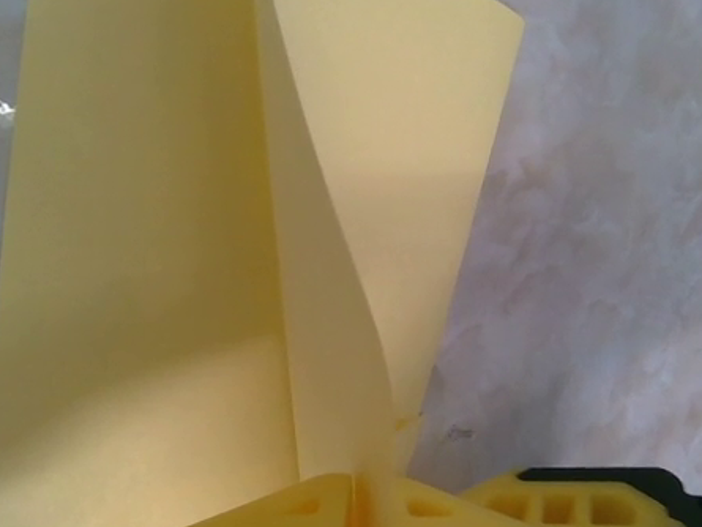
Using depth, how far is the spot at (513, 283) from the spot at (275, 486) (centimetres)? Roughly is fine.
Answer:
Best guess: 8 centimetres.
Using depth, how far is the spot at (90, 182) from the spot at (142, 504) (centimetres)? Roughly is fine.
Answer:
Best guess: 6 centimetres.
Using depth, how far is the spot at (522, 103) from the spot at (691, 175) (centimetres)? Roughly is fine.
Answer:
Best guess: 10 centimetres.
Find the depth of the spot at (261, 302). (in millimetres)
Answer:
118 millimetres or so.
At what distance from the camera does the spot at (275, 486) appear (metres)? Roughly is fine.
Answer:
About 0.13 metres.
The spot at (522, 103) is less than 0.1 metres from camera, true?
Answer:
Nope.
